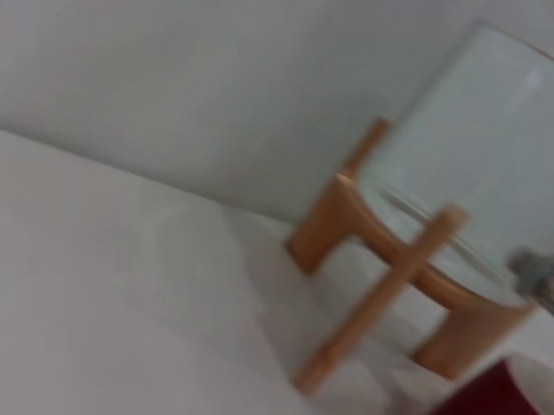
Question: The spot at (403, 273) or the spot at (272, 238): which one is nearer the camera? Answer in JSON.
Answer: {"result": "spot at (403, 273)"}

